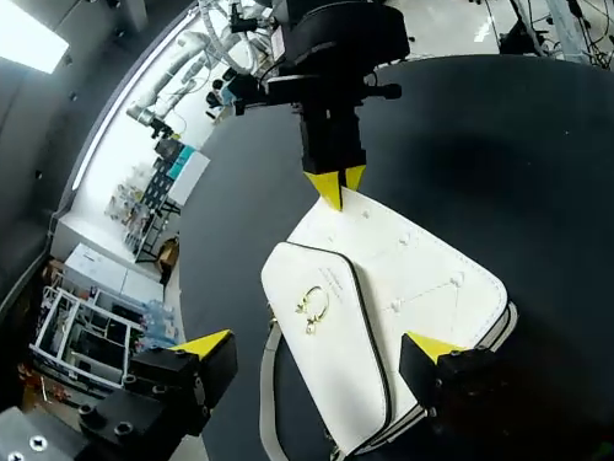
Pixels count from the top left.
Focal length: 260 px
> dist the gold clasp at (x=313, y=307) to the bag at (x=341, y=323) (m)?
Approx. 0.032 m.
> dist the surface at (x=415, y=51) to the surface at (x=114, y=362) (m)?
Approx. 5.193 m.
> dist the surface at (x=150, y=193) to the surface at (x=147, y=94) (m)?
Approx. 4.350 m.
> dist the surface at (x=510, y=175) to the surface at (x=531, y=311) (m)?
Approx. 0.114 m.
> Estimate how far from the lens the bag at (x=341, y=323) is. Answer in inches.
Approx. 6.3 in.
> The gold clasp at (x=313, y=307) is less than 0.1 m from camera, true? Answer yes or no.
No.
